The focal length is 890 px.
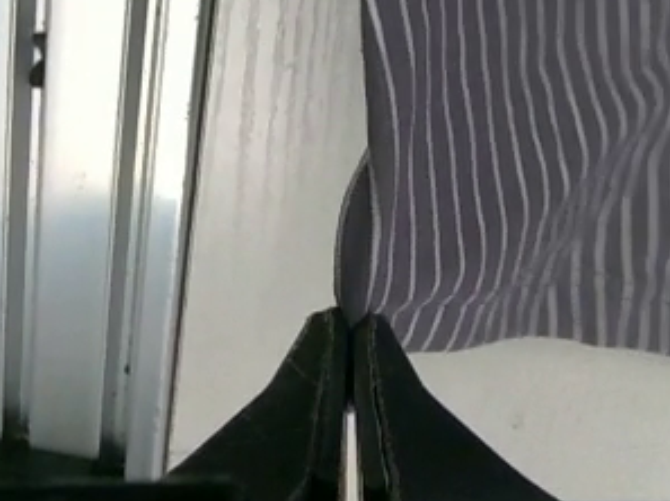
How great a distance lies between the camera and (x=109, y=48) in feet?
0.738

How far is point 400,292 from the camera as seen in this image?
0.231m

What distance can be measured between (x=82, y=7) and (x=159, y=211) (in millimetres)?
57

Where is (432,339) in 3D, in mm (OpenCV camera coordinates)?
(26, 23, 238)

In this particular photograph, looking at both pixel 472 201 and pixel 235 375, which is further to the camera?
pixel 235 375

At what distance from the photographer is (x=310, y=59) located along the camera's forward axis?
223 millimetres

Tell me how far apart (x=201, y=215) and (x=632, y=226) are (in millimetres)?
114

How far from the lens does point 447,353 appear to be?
0.825ft

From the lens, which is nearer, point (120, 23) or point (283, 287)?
point (120, 23)

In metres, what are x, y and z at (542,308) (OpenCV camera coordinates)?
(0.055, 0.015, 0.236)

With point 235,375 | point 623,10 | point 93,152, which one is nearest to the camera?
point 623,10

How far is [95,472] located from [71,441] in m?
0.012

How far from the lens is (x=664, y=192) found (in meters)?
0.221

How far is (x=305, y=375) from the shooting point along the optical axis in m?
0.111

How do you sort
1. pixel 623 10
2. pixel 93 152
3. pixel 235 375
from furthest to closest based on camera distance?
pixel 235 375, pixel 93 152, pixel 623 10

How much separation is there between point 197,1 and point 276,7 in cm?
2.0

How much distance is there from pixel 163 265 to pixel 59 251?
29 millimetres

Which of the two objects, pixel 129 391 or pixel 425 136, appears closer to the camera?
pixel 425 136

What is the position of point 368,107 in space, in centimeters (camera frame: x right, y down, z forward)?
(0.9, -3.7, 22.4)

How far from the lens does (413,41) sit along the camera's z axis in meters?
0.211

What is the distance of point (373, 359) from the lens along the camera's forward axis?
117 millimetres

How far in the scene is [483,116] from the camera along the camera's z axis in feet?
0.704

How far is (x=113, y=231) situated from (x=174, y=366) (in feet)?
0.149
